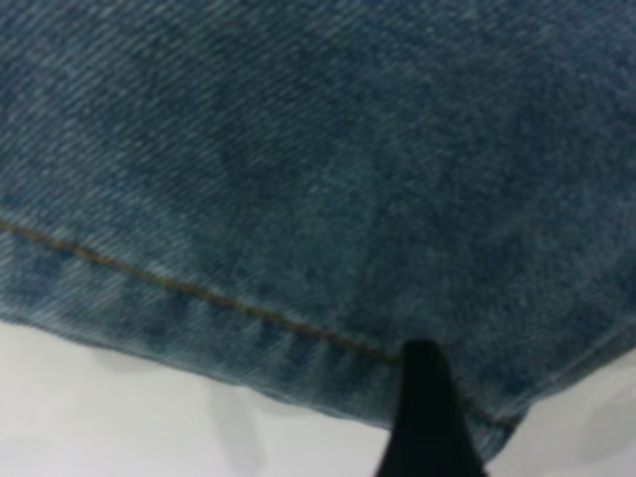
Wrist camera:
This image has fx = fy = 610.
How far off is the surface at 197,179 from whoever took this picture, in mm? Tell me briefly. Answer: Depth: 118mm.
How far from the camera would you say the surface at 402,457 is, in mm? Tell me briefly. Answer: Roughly 84mm from the viewpoint.
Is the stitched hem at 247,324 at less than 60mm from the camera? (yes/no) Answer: no
